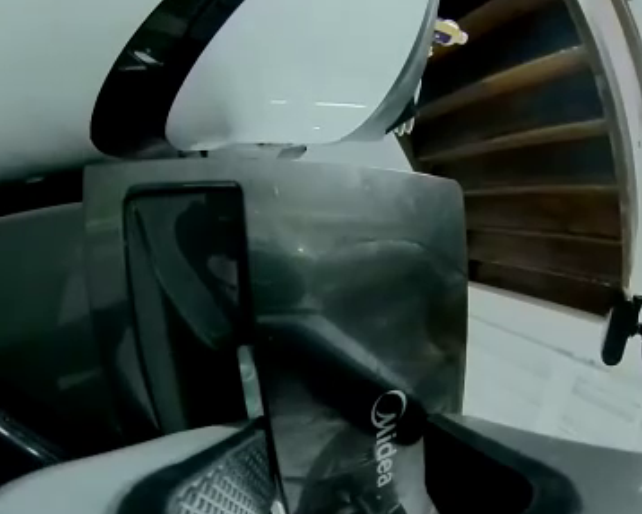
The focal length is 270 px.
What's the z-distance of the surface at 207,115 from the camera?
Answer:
13.6in
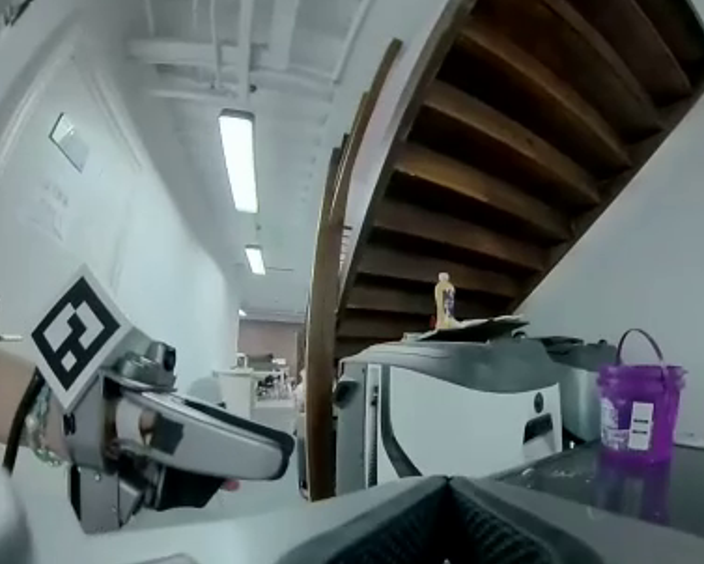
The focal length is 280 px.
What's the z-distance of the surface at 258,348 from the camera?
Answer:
190.8in
